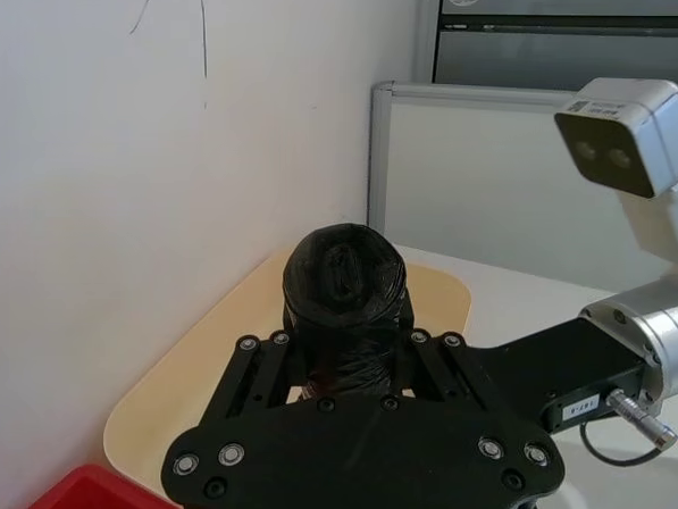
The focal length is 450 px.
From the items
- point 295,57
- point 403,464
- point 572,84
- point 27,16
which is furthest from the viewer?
point 572,84

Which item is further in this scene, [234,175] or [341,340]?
[234,175]

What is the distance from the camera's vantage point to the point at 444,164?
0.80 metres

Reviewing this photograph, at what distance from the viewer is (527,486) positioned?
0.09m

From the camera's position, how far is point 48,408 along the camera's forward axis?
12.57 inches

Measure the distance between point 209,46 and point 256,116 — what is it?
0.10m

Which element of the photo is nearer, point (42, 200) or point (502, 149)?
point (42, 200)

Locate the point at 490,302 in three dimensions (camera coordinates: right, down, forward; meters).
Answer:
(0.206, 0.066, 0.611)

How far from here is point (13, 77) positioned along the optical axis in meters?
0.26

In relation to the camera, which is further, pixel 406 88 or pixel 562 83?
pixel 562 83

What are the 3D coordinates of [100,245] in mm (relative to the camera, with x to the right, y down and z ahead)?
(-180, -6, 336)

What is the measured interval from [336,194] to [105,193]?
1.471 feet

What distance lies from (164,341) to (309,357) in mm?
314

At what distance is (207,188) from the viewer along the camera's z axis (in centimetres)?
43.9

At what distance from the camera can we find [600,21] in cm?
86.6

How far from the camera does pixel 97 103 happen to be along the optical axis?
31.1cm

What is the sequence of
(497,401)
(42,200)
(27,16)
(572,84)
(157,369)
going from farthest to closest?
(572,84) > (157,369) > (42,200) > (27,16) > (497,401)

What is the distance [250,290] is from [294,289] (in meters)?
0.39

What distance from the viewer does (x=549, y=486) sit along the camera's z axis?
9.3 cm

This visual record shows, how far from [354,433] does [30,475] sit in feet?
1.08

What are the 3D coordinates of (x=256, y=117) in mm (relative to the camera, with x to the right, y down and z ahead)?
(-91, -150, 491)

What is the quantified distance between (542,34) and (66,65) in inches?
35.98

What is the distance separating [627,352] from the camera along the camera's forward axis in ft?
0.70
